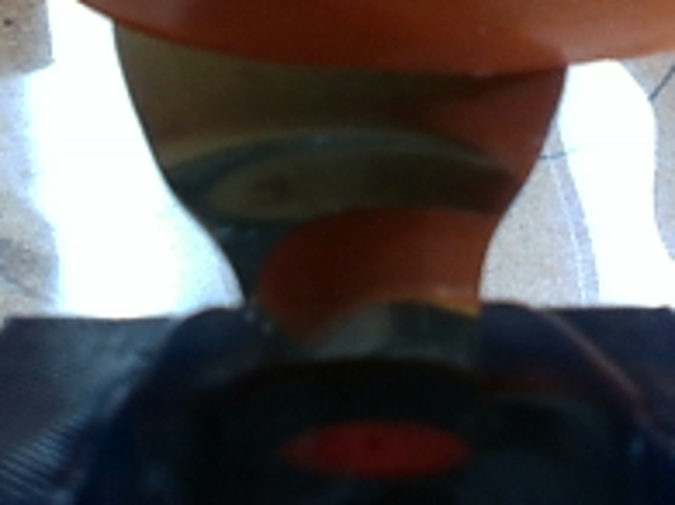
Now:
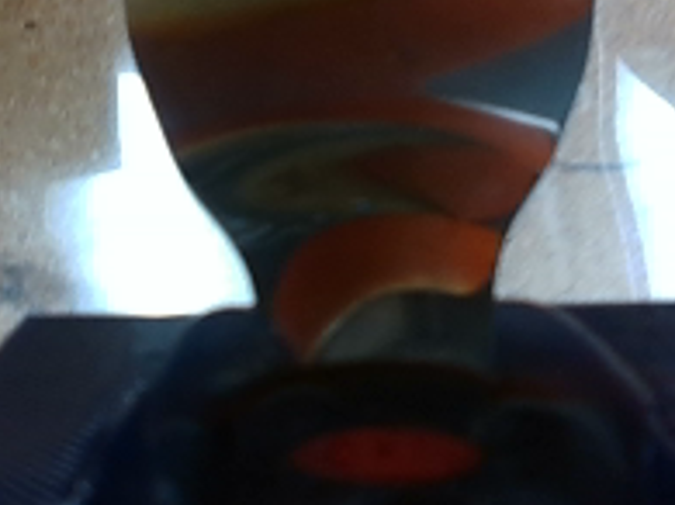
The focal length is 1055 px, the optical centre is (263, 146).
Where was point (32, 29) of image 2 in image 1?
[10, 26]
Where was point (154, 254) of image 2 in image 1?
[119, 231]
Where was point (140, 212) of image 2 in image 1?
[107, 194]
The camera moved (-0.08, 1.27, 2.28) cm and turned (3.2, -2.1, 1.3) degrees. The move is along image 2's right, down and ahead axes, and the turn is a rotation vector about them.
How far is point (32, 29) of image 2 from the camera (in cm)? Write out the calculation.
Match in image 1: (10, 26)
Lens distortion: small
Without the rotation = (10, 26) rotated by (-3.2, 2.1, -1.3) degrees = (50, 91)
Shift in y = 91 - 29 = 62 px
Pixels from centre = 91 - 146 = -55 px
Depth = (focal length * move down - pixels from centre * move ahead) / shift = (1055 * 1.27 - (-55) * 2.28) / 62 = (1339.85 - (-125.4)) / 62 = 1465.25 / 62 = 23.6 cm
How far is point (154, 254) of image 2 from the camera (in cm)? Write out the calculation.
Match in image 1: (119, 231)
Lens distortion: small
Without the rotation = (119, 231) rotated by (-3.2, 2.1, -1.3) degrees = (160, 293)
Shift in y = 293 - 254 = 39 px
Pixels from centre = 293 - 146 = 147 px
Depth = (focal length * move down - pixels from centre * move ahead) / shift = (1055 * 1.27 - 147 * 2.28) / 39 = (1339.85 - 335.16) / 39 = 1004.69 / 39 = 25.8 cm
